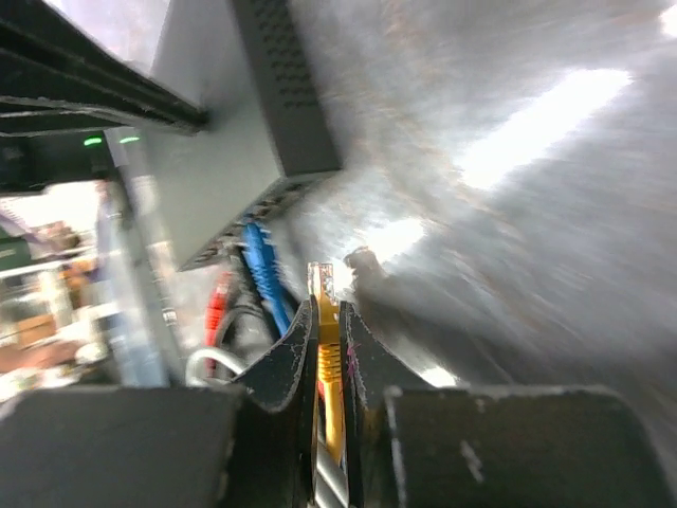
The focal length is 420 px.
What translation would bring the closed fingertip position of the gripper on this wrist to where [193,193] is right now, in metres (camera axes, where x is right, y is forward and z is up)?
(-0.069, 0.055, 0.051)

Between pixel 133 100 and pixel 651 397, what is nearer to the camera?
pixel 651 397

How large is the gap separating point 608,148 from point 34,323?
153.03 inches

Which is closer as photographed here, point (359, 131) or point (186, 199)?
point (359, 131)

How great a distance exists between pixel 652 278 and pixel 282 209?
139mm

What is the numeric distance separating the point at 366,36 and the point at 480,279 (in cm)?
8.1

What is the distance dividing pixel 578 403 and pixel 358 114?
119 millimetres

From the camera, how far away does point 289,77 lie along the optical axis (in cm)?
14.5

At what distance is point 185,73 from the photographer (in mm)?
180

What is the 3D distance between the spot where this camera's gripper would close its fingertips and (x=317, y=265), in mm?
18

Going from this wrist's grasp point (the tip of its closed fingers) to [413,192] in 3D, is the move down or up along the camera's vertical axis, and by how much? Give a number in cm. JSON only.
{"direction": "up", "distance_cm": 4.0}

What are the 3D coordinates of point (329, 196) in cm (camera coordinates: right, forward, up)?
(-0.3, 15.8, 2.2)

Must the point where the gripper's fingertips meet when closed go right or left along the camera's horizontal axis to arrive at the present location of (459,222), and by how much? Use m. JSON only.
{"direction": "right", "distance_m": 0.035}

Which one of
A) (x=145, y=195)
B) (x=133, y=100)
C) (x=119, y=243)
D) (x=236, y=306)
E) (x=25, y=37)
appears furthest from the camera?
(x=119, y=243)

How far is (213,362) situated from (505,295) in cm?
20.8

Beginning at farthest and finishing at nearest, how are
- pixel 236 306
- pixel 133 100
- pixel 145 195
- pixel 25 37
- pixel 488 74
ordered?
pixel 145 195
pixel 236 306
pixel 133 100
pixel 25 37
pixel 488 74

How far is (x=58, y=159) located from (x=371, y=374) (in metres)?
0.514

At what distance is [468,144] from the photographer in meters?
0.106

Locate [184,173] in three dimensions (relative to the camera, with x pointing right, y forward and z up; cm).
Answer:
(-7.7, 20.8, 4.1)

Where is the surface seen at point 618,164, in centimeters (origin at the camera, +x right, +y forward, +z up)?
(5.5, 8.0, 1.8)

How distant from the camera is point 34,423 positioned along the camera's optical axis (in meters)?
0.032

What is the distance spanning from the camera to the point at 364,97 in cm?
13.2

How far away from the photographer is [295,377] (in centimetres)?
8.1

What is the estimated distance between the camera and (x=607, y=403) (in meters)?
0.034

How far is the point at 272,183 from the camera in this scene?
14.0cm

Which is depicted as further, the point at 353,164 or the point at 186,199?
the point at 186,199

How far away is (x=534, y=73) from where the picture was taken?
89 mm
